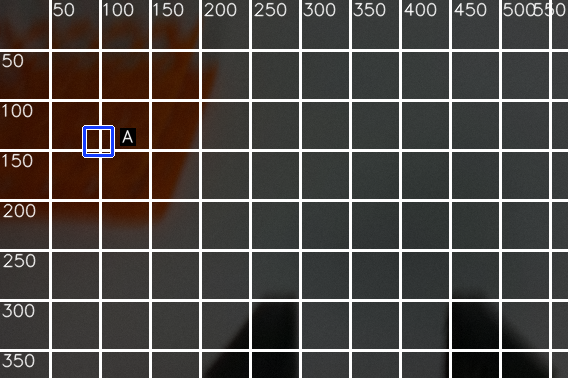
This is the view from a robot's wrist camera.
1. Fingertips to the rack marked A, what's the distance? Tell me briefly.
The separation between the fingertips and the rack marked A measures 37.2 cm.
